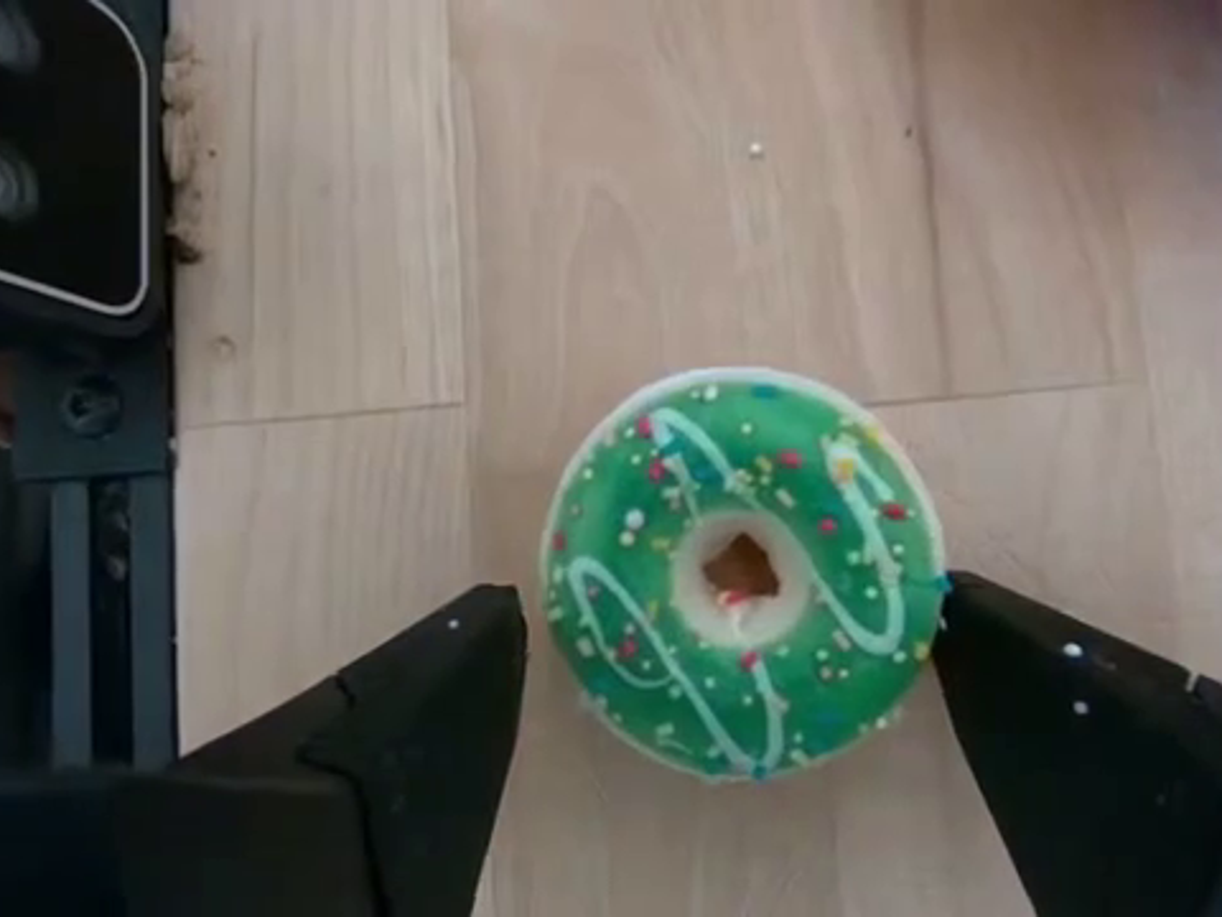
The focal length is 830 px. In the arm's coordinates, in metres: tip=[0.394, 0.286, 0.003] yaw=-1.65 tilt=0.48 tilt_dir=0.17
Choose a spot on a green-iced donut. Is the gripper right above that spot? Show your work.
Green-iced donut: at (742, 571)
Going straight down, the gripper lands at: (733, 602)
Error right in the image ≈ 0.002 m
Error up in the image ≈ 0.004 m
Image right, in the arm's axes = (cos(yaw), sin(yaw)) = (cos(-1.65), sin(-1.65)) = (-0.079, -0.997)
Image up, in the arm's axes = (-sin(yaw), cos(yaw)) = (0.997, -0.079)
Move = error right × image right + error up × image up = 0.002 × (-0.079, -0.997) + 0.004 × (0.997, -0.079) = (0.004, -0.002) m
Target = tip + move = (0.394, 0.286) + (0.004, -0.002) = (0.398, 0.284) m
Length of the move = √(0.004² + (-0.002)²) = 0.004 m
Lined up (within 0.02 m)? 0.004 < 0.02, so yes
